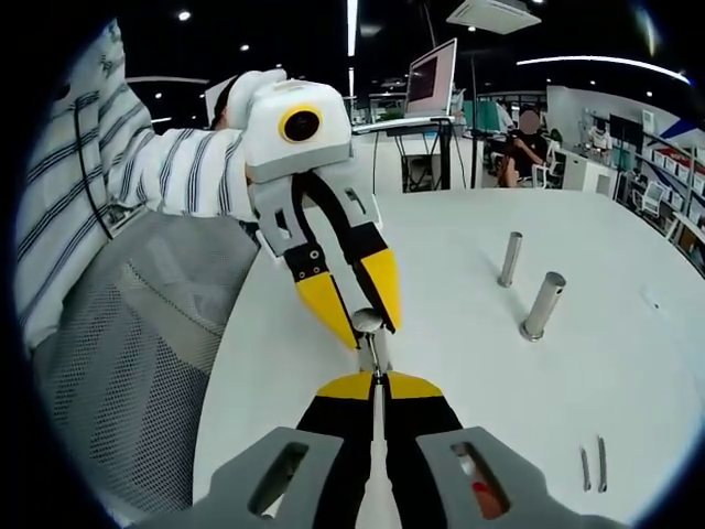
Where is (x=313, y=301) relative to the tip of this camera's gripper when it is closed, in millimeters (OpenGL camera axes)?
(-34, 44, -2)

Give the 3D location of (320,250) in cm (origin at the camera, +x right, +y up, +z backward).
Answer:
(-2.8, 1.1, -13.7)

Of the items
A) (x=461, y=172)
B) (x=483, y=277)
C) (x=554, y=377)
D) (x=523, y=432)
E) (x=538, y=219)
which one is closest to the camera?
(x=523, y=432)

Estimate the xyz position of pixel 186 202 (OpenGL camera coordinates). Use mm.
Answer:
(-189, 71, -182)

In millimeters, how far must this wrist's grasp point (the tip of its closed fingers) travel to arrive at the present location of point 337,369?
62

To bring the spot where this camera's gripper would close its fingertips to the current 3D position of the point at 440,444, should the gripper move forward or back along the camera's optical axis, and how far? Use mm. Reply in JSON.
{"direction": "back", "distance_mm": 76}

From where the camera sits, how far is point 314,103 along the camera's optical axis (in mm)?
108

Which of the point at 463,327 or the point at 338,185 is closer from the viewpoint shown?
the point at 338,185

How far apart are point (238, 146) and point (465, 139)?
6.437ft

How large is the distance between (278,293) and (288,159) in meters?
0.175

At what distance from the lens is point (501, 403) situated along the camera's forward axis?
130mm

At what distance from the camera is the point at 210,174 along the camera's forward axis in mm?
178

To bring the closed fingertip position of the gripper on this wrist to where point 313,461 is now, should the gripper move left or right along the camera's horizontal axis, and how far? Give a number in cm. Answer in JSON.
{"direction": "left", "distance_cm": 1.8}

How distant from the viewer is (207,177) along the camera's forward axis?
0.582ft

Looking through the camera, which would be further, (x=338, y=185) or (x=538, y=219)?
(x=538, y=219)

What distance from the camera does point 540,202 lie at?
442 millimetres

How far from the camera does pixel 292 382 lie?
0.168 m

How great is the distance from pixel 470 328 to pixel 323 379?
136 millimetres

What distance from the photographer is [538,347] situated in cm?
16.1

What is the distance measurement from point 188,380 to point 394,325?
0.724 feet

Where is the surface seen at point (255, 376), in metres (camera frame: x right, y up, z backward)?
(-0.099, -0.094, -0.173)

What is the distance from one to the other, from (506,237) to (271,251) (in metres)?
0.334

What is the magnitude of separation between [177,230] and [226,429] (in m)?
0.254

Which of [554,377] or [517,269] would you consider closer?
[554,377]

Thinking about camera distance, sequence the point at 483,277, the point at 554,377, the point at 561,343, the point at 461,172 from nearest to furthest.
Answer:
1. the point at 554,377
2. the point at 561,343
3. the point at 483,277
4. the point at 461,172

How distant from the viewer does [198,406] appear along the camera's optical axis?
15.9 centimetres

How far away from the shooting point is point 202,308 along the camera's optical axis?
0.234m
